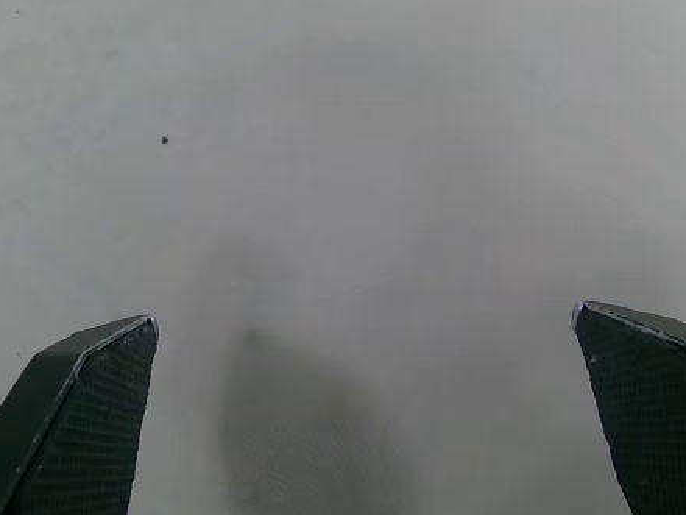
The photo places pixel <636, 250> at a depth of 4.7 inches.
Looking at pixel <189, 153> and pixel <116, 390>, the camera sits closer to pixel <116, 390>.
The distance from the camera to pixel <97, 75> is 5.9 inches.
In this image, the depth of pixel <128, 325> is roughly 3.5 inches.
The direct distance between pixel <189, 153> and pixel <105, 89> works out to 1.2 inches.
